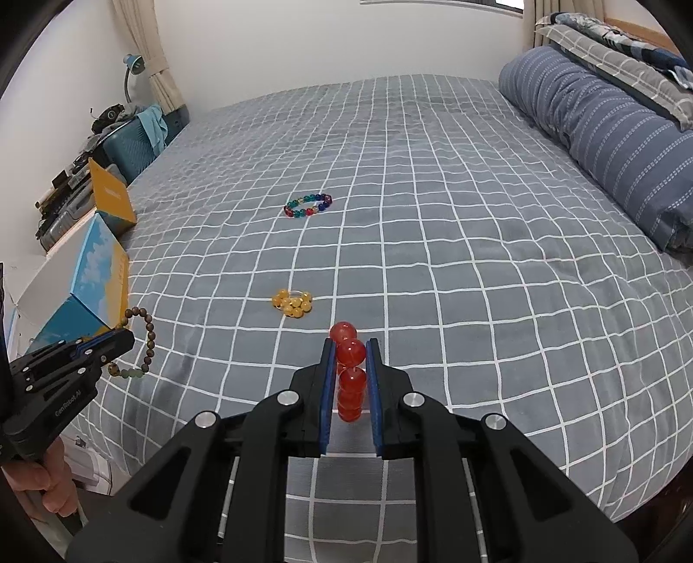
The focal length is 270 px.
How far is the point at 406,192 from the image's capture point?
368 mm

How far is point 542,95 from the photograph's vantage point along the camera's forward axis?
1.461 ft

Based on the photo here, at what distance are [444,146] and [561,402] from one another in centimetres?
51.1

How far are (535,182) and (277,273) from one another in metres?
0.44

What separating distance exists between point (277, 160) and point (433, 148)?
340 millimetres

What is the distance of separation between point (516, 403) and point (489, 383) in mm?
31

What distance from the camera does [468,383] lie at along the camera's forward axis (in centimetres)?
18.9

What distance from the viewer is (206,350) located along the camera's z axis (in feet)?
0.78

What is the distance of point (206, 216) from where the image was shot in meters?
0.41

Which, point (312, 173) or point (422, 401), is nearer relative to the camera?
point (422, 401)

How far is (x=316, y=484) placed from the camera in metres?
0.15

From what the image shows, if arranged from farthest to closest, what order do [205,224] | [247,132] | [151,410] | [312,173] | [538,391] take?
1. [247,132]
2. [312,173]
3. [205,224]
4. [151,410]
5. [538,391]

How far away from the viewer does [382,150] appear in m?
0.50

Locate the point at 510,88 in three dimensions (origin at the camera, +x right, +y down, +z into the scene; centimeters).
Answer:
(53.2, -65.7, 60.4)

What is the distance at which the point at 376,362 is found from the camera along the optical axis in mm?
98

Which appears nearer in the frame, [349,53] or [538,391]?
[538,391]

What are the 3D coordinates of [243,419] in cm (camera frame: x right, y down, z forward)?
(-3.4, 4.2, 6.9)
